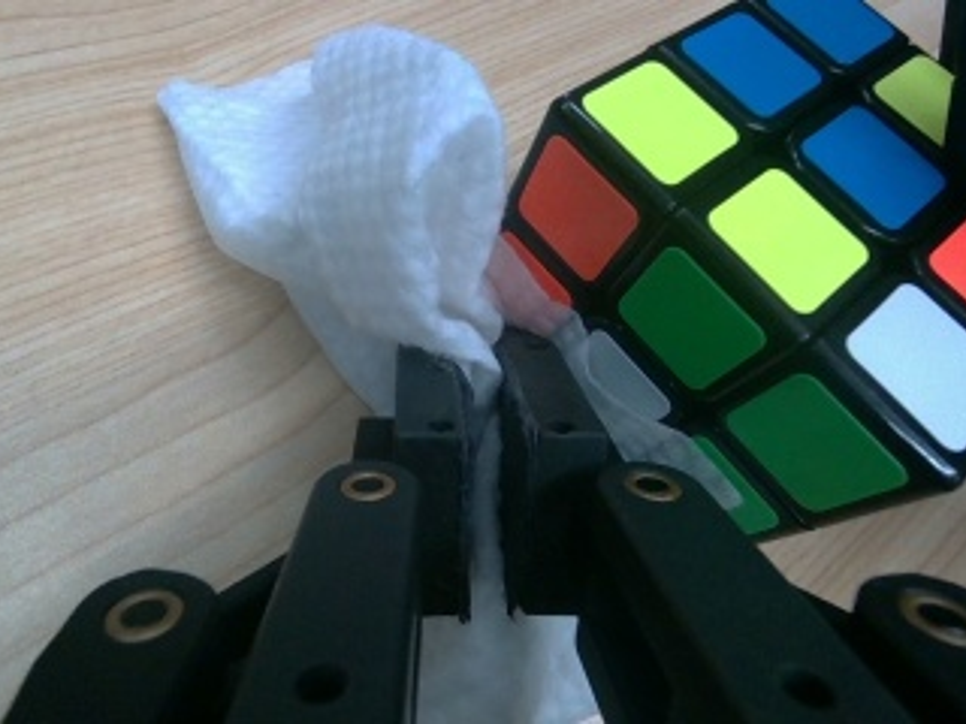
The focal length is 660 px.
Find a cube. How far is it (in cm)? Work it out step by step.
Location: (750, 254)
Opposite edges: (652, 46), (953, 487)
Apparent span = √((953 − 652)² + (487 − 46)²) = 534 px
Real span ≈ 5.8 cm
Depth = focal length × real span / apparent span = 660 × 5.8 / 534 = 7.2 cm
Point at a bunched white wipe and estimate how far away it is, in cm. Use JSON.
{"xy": [375, 197], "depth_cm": 7.0}
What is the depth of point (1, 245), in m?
0.115
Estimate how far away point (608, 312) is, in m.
0.080
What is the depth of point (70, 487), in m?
0.100
